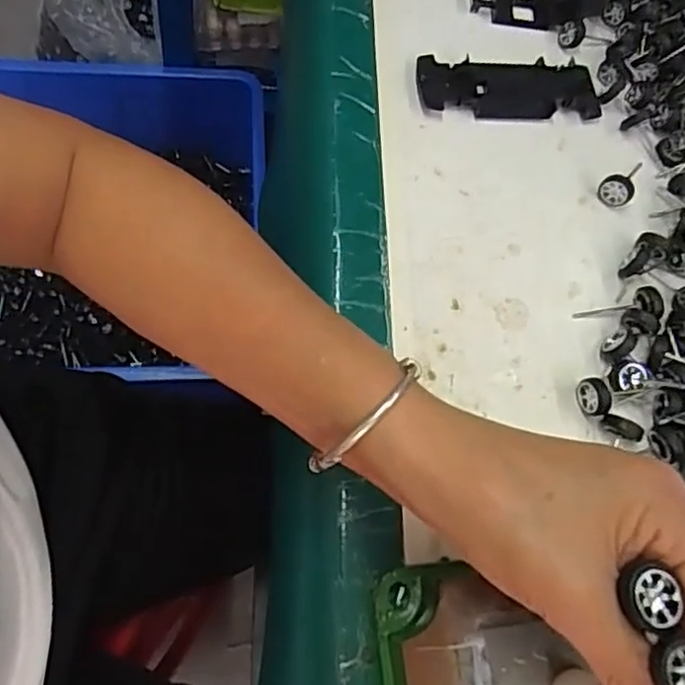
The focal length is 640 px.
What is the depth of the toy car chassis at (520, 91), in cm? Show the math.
Endpoints: (416, 85), (598, 96)
True size ≈ 12.4 cm
Size in the image = √((598 - 416)² + (96 - 85)²) = 182 px
Distance = focal length × true size / size in the image = 640 × 12.4 / 182 = 43.6 cm
